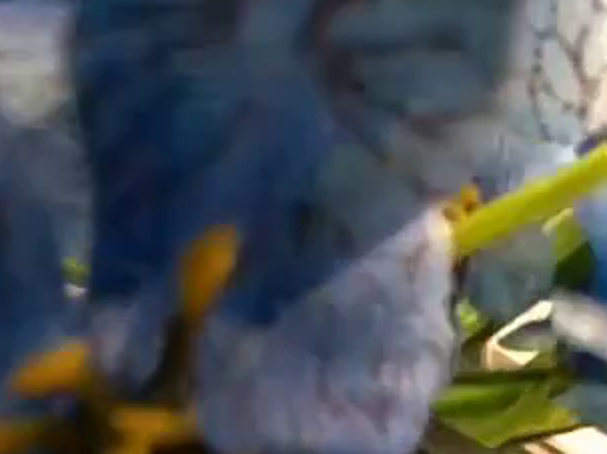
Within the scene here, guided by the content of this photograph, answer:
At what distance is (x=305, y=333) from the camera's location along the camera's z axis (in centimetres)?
7.3

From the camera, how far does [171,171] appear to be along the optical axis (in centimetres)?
7.3

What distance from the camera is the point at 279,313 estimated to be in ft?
0.24

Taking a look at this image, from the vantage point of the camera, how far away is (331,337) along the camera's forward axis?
0.241ft
